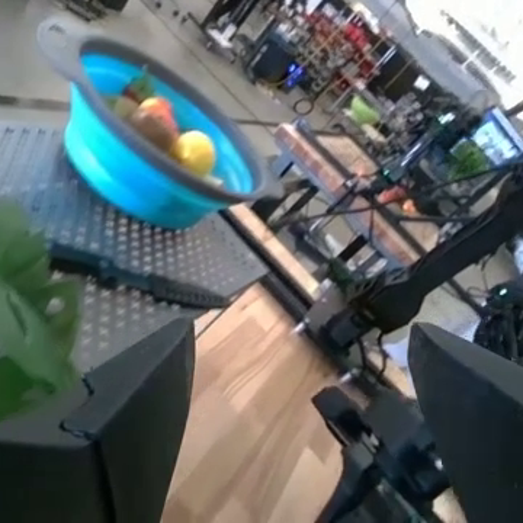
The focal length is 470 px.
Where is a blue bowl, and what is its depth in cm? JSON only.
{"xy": [131, 173], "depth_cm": 35.6}
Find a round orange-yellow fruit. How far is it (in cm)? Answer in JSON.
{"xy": [192, 150], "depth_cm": 41.6}
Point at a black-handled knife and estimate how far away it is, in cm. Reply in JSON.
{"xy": [70, 260], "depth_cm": 30.6}
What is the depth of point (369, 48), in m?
5.105
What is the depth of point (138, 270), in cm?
35.7
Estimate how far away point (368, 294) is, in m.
0.724
